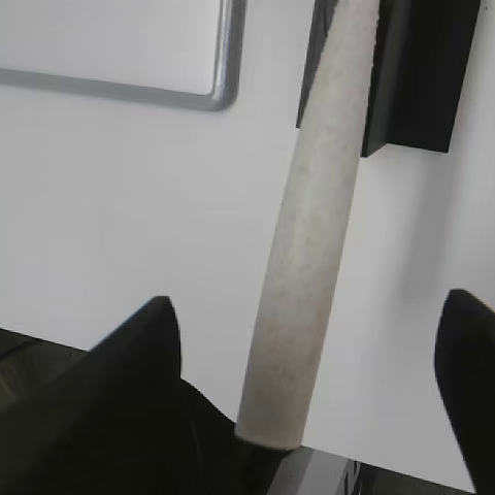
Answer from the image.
Query: To drag the holder located at (420,72) toward the middle of the image, which side of it do you hold, left or right?
Result: Left
Query: Should a centred tool travel away from or towards the right side of the frame to grab the holder located at (420,72)?
Result: Towards
